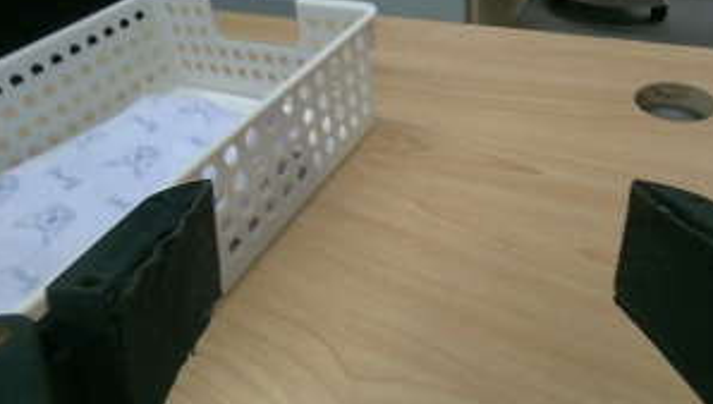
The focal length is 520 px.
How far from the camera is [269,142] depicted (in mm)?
251

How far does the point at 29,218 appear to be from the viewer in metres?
0.286

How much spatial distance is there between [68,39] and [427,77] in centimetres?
25.5

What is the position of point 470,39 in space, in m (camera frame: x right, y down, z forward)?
(0.098, -0.140, 0.436)

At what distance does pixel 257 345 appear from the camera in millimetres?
237

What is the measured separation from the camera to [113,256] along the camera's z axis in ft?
0.231

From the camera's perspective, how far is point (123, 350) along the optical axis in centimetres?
6.5

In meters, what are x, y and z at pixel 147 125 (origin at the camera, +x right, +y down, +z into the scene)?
(-0.137, -0.050, 0.341)

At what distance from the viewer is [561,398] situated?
199mm

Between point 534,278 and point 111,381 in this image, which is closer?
point 111,381

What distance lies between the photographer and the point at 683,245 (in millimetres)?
78

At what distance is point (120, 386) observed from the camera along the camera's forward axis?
0.066 m

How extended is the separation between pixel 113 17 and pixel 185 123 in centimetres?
10.8

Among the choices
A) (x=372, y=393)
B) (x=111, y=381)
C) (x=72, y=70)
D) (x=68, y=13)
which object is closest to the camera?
(x=111, y=381)

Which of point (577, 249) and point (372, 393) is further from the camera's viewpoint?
point (577, 249)

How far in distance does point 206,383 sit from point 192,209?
0.165m

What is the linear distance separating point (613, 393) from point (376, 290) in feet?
0.352

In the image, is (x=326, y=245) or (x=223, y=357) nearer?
(x=223, y=357)

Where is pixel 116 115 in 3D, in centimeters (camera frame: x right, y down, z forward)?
(-18.2, -6.5, 39.4)

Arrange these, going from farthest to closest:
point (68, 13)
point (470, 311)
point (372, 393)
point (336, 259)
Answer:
point (68, 13)
point (336, 259)
point (470, 311)
point (372, 393)

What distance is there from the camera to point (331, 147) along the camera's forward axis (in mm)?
309

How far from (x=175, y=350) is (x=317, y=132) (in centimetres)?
21.8

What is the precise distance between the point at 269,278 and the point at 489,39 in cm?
28.9
